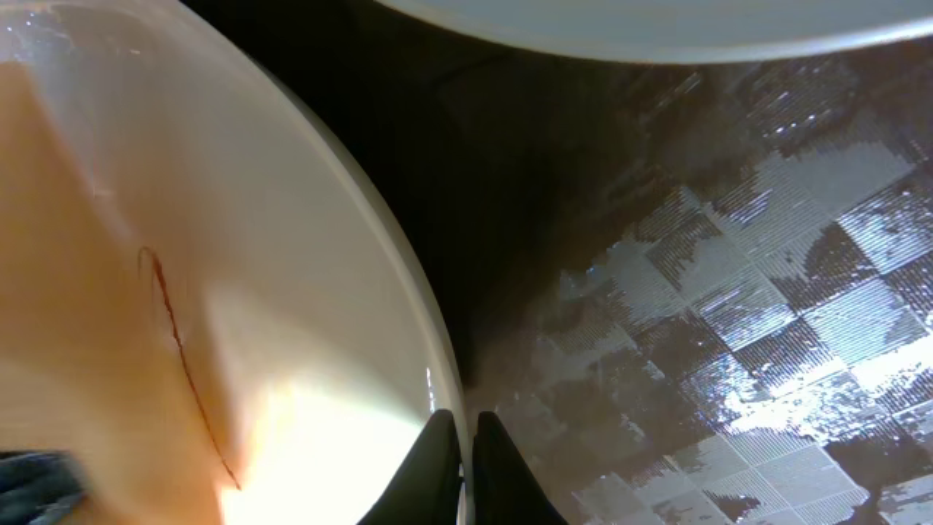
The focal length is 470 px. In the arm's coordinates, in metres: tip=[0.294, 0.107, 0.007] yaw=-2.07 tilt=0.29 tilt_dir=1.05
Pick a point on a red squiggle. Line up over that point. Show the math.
Red squiggle: at (143, 250)
Spot straight below the gripper: (479, 390)
Error right in the image ≈ -0.076 m
Error up in the image ≈ 0.029 m
Image right, in the arm's axes = (cos(yaw), sin(yaw)) = (cos(-2.07), sin(-2.07)) = (-0.479, -0.878)
Image up, in the arm's axes = (-sin(yaw), cos(yaw)) = (0.878, -0.479)
Move = error right × image right + error up × image up = -0.076 × (-0.479, -0.878) + 0.029 × (0.878, -0.479) = (0.062, 0.053) m
Goal = tip + move = (0.294, 0.107) + (0.062, 0.053) = (0.356, 0.160) m
Length of the move = √(0.062² + 0.053²) = 0.082 m
Lined up already (within 0.02 m)? 0.082 ≥ 0.02, so no
